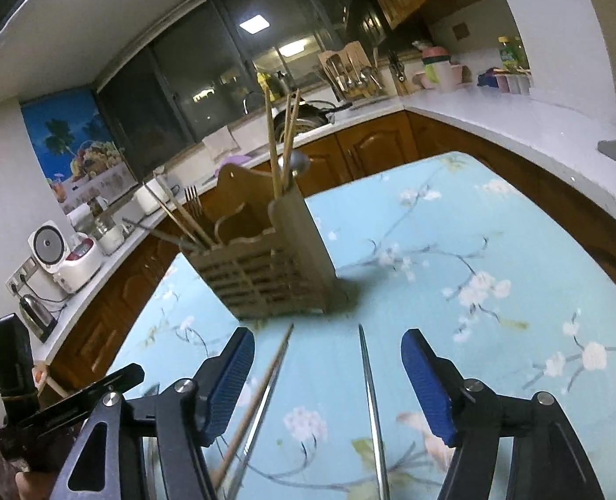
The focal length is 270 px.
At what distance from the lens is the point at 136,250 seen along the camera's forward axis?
1.109m

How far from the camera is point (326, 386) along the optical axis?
0.210 meters

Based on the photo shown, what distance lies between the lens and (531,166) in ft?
1.028

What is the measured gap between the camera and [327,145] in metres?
1.143

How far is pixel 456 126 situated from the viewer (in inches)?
21.42

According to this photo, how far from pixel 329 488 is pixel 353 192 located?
468mm

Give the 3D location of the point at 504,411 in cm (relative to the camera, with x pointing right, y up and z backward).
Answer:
(6.0, -4.9, -5.5)

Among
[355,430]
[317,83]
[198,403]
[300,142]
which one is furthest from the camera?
[317,83]

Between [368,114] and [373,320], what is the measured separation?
1060 mm

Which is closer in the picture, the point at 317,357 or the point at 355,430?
the point at 355,430

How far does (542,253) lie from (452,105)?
0.698 metres

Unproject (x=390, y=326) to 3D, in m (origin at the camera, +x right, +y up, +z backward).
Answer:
(0.075, -0.070, -0.232)

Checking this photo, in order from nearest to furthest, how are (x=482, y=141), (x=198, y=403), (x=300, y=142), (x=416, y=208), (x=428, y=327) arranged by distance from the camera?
1. (x=198, y=403)
2. (x=428, y=327)
3. (x=416, y=208)
4. (x=482, y=141)
5. (x=300, y=142)

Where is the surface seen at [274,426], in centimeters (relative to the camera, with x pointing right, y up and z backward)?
(-3.1, -15.1, -19.5)

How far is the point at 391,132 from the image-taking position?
1076 millimetres

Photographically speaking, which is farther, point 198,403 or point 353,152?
point 353,152

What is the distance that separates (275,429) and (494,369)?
184 millimetres

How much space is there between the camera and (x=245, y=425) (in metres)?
0.205

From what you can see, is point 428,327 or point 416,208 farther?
point 416,208

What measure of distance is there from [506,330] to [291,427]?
0.195m

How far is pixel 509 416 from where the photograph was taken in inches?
2.06

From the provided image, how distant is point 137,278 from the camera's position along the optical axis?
107.3 cm

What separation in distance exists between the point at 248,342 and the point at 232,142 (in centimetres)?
174.7
